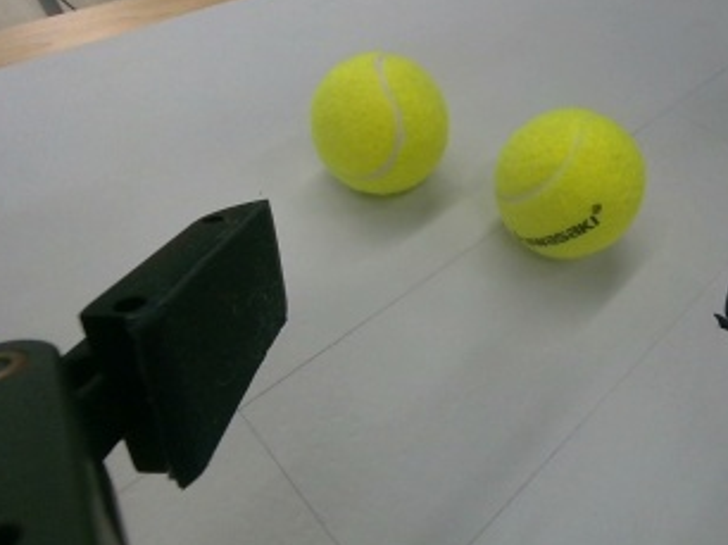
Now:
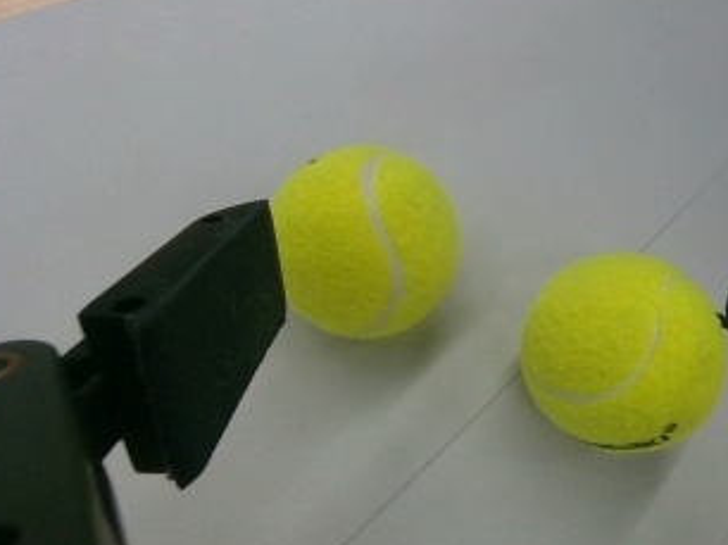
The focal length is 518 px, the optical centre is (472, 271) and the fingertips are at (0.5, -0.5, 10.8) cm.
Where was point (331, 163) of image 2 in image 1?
[353, 61]
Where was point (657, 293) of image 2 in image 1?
[581, 116]
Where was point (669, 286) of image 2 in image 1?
[591, 114]
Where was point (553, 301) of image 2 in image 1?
[511, 138]
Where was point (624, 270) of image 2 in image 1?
[559, 109]
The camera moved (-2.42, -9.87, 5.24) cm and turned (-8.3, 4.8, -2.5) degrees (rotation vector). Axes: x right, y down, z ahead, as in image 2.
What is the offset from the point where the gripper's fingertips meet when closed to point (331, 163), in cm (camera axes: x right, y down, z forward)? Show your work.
Match in image 1: (353, 61)
Lens distortion: small
Corrected for the turn = (353, 61) rotated by (8.3, -4.8, 2.5) degrees = (307, -46)
Shift in y = -46 - 163 = -209 px
Pixels from centre = -46 - 271 = -317 px
Depth = (focal length * move down - pixels from centre * move ahead) / shift = (518 * (-9.87) - (-317) * 5.24) / (-209) = (-5112.66 - (-1661.08)) / (-209) = -3451.58 / (-209) = 16.5 cm
Right of the camera = (x - centre x) * depth / focal length = (331 - 472) * 16.5 / 518 = -4.5 cm
Down from the camera = (y - centre y) * depth / focal length = (163 - 271) * 16.5 / 518 = -3.4 cm
Offset = (right, down, depth) - fingertips = (-4.5, -3.4, 16.5) - (0.5, -0.5, 10.8) = (-5.0, -2.9, 5.7) cm
Between the fingers? no
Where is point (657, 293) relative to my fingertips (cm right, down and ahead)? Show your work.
Match in image 1: (581, 116)
Lens distortion: small
Corrected for the turn = (581, 116) rotated by (8.3, -4.8, 2.5) degrees = (550, 37)
Shift in y = 37 - 293 = -256 px
Pixels from centre = 37 - 271 = -234 px
Depth = (focal length * move down - pixels from centre * move ahead) / shift = (518 * (-9.87) - (-234) * 5.24) / (-256) = (-5112.66 - (-1226.16)) / (-256) = -3886.5 / (-256) = 15.2 cm
Right of the camera = (x - centre x) * depth / focal length = (657 - 472) * 15.2 / 518 = 5.4 cm
Down from the camera = (y - centre y) * depth / focal length = (293 - 271) * 15.2 / 518 = 0.6 cm
Offset = (right, down, depth) - fingertips = (5.4, 0.6, 15.2) - (0.5, -0.5, 10.8) = (4.9, 1.1, 4.4) cm
Between the fingers? no
